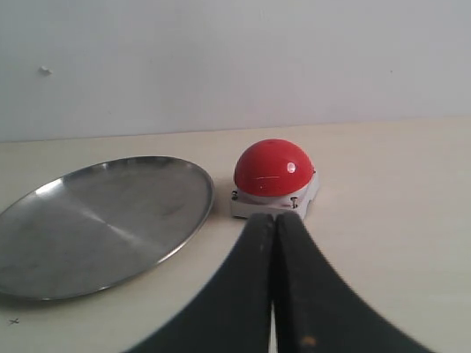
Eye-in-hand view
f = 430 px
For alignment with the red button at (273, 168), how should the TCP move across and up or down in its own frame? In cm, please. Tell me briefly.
Move 0.6 cm right and 13.6 cm down.
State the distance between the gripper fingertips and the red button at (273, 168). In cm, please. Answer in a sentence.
The red button at (273, 168) is located 34.5 cm from the end effector's fingertips.
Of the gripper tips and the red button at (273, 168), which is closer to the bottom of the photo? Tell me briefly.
The gripper tips are closer to the bottom edge than the red button at (273, 168).
